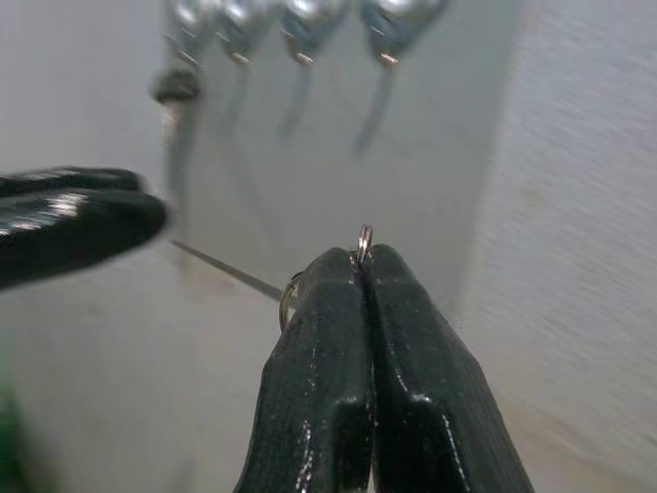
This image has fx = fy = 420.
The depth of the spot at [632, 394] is 181 mm.
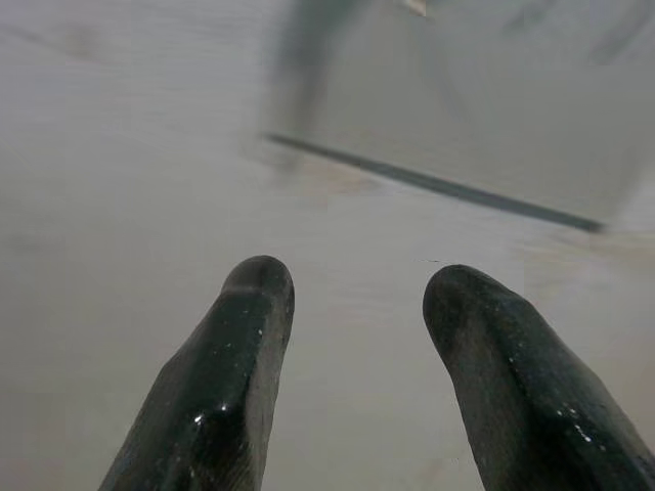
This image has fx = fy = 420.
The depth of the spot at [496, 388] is 68 mm.
